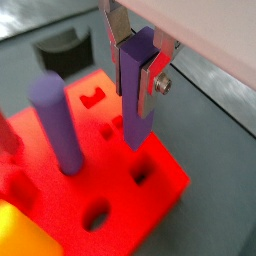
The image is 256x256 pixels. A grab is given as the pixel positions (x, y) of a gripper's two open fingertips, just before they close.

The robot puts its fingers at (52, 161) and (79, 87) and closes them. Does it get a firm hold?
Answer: Yes

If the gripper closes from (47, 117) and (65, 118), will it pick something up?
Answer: No

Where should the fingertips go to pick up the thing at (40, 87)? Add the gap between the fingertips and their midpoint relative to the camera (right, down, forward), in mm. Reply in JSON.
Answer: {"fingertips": [[29, 130], [80, 105]], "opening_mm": 55, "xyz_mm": [-74, -9, 167]}

